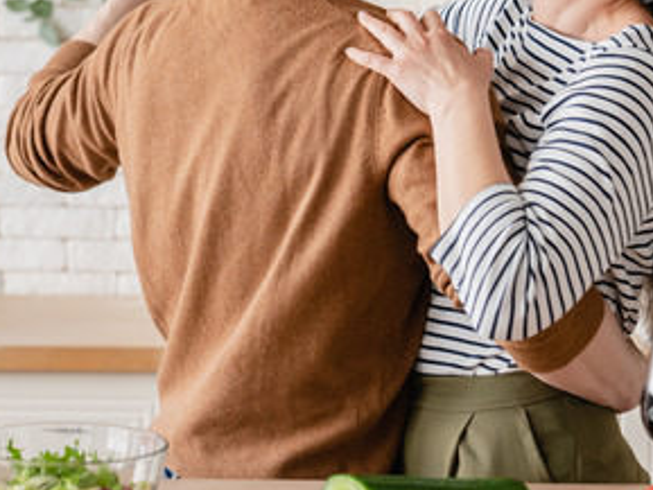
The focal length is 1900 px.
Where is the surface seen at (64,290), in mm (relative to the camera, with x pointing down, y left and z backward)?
(98, 565, -4078)

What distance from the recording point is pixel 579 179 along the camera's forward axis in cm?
199

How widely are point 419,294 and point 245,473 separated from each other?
0.29 meters

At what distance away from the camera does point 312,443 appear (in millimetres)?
2166

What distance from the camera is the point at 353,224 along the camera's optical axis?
2061 mm

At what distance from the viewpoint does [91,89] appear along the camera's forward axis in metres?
2.35

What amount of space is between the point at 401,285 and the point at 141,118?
1.19 feet

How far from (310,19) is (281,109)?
0.11 meters

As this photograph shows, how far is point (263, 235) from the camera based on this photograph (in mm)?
2128

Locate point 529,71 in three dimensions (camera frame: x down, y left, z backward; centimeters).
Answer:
(-21, -24, -231)

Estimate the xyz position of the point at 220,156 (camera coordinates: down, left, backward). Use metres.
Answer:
(-0.10, 0.12, -2.12)

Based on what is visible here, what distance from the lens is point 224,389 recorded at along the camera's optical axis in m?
2.15

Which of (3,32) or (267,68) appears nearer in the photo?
(267,68)

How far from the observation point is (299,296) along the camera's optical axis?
2.11m

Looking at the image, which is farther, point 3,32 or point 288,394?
point 3,32

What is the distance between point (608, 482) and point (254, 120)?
63 cm

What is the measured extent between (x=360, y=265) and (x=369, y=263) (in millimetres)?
11

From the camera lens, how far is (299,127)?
2.08 m

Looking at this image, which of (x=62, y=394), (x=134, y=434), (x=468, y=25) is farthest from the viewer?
(x=62, y=394)

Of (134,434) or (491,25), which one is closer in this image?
(134,434)

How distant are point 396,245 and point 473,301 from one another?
9.2 inches

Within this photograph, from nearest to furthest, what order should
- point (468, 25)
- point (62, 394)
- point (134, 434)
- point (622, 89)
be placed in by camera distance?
point (134, 434)
point (622, 89)
point (468, 25)
point (62, 394)

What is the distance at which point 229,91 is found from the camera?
2125mm
